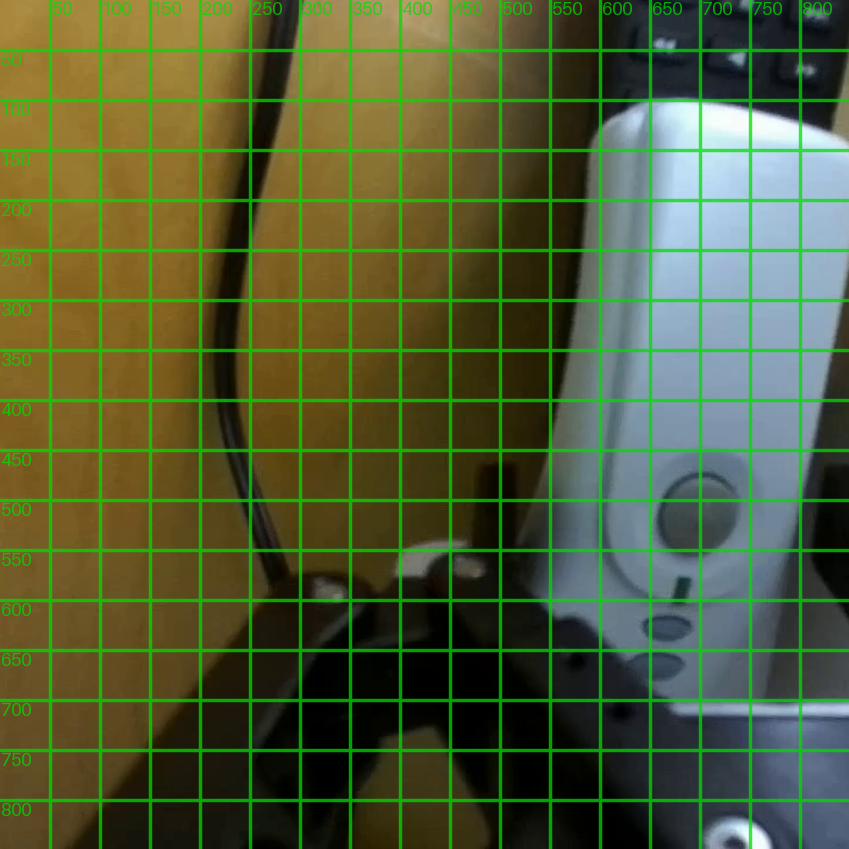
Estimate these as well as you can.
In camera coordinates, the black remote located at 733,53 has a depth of 0.16 metres.
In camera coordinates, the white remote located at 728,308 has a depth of 0.15 metres.
